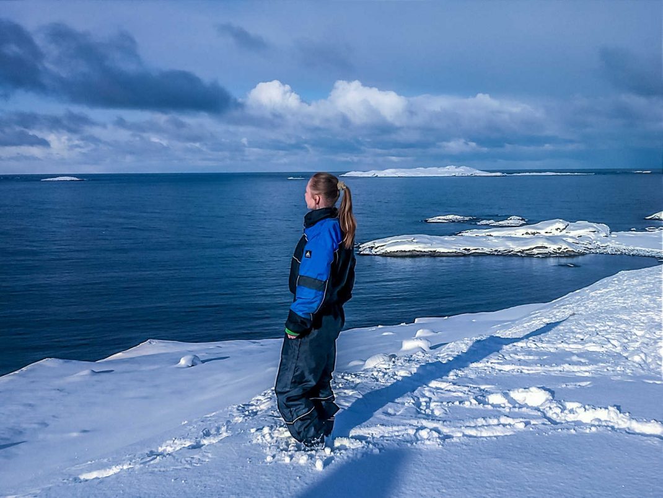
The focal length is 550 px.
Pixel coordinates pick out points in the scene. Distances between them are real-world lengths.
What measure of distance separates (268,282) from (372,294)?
6.58 m

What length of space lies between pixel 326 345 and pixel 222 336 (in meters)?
18.4

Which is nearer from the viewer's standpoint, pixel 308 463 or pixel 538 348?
pixel 308 463

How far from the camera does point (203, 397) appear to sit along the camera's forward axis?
779cm

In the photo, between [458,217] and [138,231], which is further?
[458,217]

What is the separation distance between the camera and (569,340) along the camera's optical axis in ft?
28.0

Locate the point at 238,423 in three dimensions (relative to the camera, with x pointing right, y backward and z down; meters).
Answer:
(-0.86, -5.01, 1.60)

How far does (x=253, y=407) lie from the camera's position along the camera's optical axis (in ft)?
18.0

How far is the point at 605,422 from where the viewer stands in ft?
16.0

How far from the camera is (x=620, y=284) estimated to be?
48.9 ft

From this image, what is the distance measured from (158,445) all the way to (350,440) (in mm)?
1719

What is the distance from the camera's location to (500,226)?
194 feet

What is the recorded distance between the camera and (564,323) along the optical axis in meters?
10.1

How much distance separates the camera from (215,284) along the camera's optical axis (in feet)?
104

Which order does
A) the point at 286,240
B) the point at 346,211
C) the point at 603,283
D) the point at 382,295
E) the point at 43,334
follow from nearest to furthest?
the point at 346,211 < the point at 603,283 < the point at 43,334 < the point at 382,295 < the point at 286,240

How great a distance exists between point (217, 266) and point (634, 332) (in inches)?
1257

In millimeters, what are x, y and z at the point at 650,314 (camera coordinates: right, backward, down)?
(5901, -10086, 1202)

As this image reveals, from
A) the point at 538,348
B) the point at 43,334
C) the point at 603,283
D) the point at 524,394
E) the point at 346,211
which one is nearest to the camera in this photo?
the point at 346,211

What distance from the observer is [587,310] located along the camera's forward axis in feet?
37.9

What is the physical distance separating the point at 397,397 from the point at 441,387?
25.8 inches

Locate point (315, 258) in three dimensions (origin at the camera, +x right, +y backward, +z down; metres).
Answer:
(-0.12, -3.86, 0.07)

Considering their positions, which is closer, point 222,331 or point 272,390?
point 272,390

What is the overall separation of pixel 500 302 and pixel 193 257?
23.7 metres
